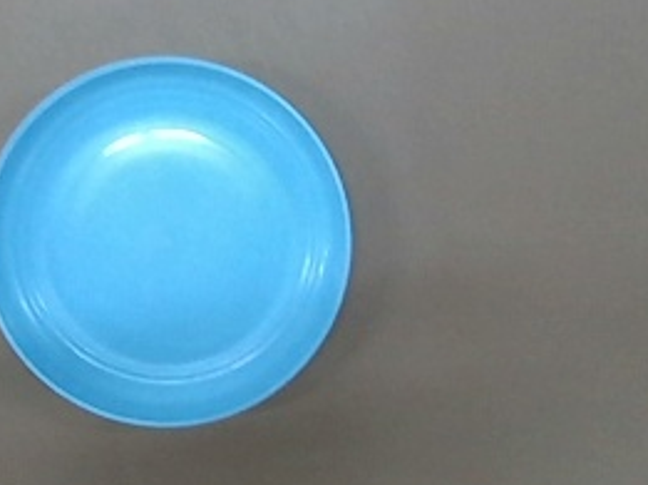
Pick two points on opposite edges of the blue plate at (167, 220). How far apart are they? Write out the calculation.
Physical size: about 19.8 cm
Edges: (165, 58), (165, 424)
Size in pixels = 424 - 58 = 366 px
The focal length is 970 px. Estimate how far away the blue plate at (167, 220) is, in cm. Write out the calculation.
Distance = focal length * physical size / size in pixels = 970 * 19.8 / 366 = 52.5 cm
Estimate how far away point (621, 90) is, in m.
0.54
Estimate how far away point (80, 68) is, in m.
0.53
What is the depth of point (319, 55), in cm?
53.3
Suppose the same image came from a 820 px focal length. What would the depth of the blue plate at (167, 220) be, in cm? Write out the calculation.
Distance = focal length * physical size / size in pixels = 820 * 19.8 / 366 = 44.4 cm
